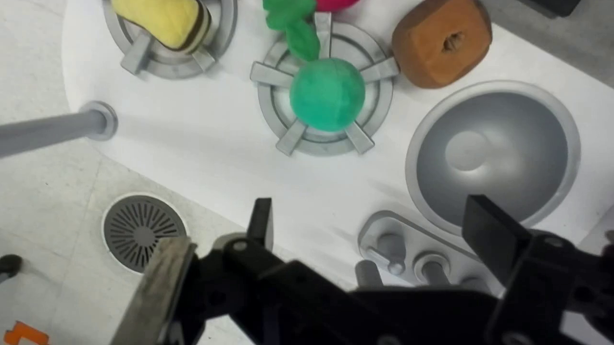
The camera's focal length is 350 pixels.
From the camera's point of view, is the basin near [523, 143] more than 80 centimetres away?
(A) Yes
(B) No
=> B
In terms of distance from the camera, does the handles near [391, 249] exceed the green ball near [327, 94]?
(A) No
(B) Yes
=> B
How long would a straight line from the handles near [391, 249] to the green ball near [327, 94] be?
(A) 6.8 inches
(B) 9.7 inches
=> A
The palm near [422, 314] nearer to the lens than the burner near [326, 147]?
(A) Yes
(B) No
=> A
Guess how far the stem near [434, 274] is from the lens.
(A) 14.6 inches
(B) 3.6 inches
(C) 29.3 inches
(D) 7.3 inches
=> A
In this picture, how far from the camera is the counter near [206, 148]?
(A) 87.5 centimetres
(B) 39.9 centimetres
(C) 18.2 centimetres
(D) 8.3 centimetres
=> B
